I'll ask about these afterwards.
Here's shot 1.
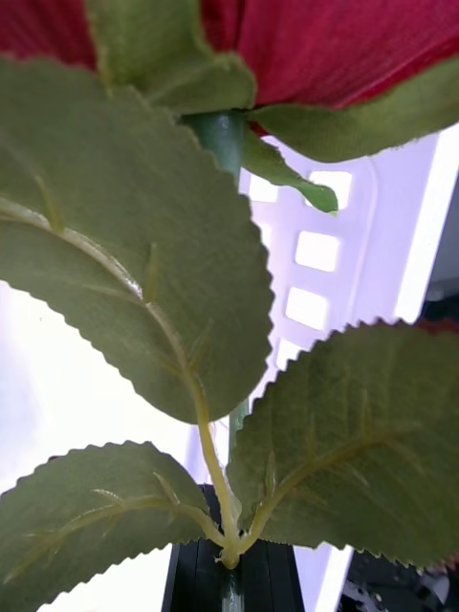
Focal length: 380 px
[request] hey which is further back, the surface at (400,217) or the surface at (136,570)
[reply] the surface at (136,570)
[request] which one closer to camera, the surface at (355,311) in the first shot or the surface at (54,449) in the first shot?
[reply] the surface at (355,311) in the first shot
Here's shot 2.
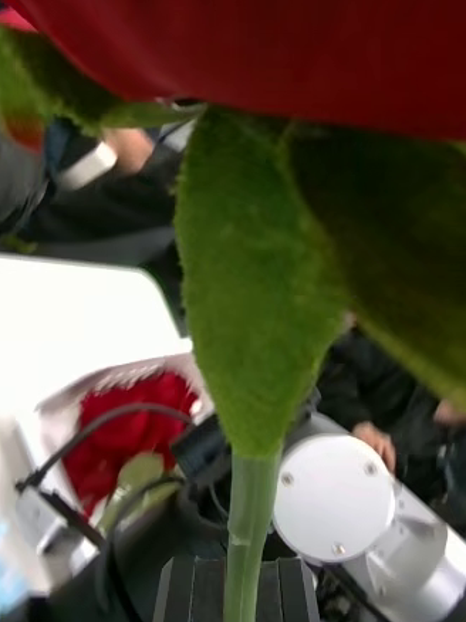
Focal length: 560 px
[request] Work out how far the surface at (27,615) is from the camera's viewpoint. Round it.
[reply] 30 cm
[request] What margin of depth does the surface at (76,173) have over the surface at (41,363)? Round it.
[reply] 41 cm
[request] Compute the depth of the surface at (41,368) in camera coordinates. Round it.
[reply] 66 cm
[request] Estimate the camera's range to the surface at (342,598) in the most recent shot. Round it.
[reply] 95 cm
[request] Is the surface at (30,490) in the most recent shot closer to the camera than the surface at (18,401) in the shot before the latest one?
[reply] no
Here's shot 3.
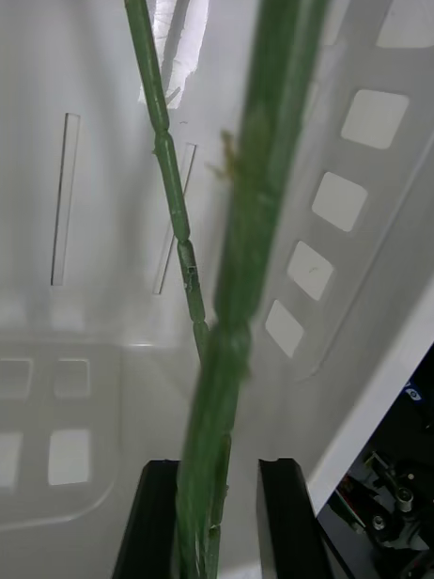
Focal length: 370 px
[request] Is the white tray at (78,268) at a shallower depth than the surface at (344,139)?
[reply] no
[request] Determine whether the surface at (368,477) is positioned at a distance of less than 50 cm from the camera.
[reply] yes
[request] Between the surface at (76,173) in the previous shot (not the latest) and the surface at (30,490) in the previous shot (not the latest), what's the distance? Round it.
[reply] 82 cm
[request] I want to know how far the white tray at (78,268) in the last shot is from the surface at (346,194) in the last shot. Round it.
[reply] 12 cm
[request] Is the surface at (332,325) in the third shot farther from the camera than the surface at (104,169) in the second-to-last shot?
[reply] no
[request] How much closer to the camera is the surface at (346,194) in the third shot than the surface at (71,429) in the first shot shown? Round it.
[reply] 7 cm
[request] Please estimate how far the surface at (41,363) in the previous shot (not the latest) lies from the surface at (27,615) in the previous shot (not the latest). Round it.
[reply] 40 cm
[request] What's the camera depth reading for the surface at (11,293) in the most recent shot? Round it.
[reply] 16 cm
